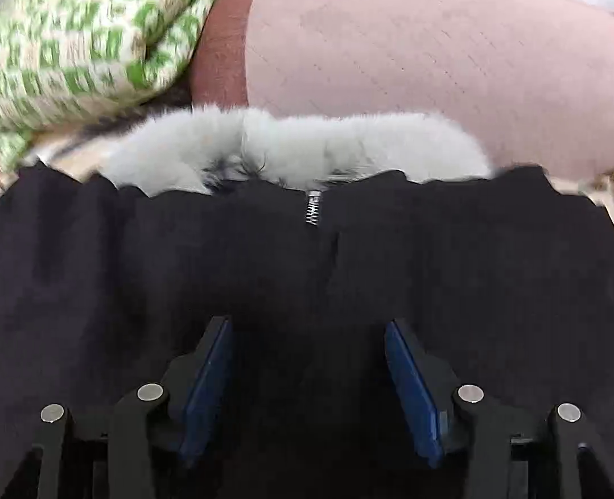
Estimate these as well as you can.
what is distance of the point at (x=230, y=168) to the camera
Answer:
276 mm from the camera.
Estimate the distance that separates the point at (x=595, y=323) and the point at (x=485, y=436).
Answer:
Around 104 mm, point to point.
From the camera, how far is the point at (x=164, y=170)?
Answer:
Roughly 249 mm.
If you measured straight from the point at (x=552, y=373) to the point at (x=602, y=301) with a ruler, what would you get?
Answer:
Looks like 48 mm.
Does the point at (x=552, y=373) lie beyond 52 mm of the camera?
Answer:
Yes
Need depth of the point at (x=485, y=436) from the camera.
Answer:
Its depth is about 57 mm.
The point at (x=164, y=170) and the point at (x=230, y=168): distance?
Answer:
My estimate is 54 mm.
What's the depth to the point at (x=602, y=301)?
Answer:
That's 115 mm.
